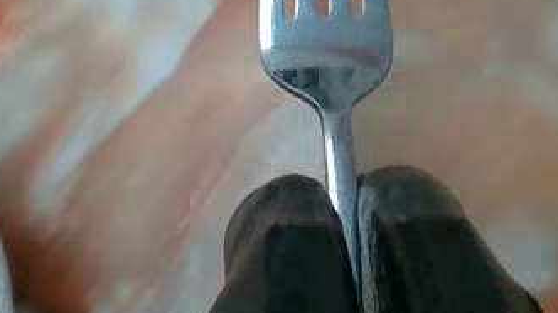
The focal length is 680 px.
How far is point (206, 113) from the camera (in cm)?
18.5
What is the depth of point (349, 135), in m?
0.120
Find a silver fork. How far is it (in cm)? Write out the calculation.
Location: (329, 58)
Edge pixels: (263, 60), (392, 50)
Span in pixels = √((392 − 263)² + (60 − 50)²) = 129 px
Real span ≈ 2.5 cm
Distance = focal length × real span / span in pixels = 680 × 2.5 / 129 = 13.2 cm
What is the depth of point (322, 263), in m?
0.071
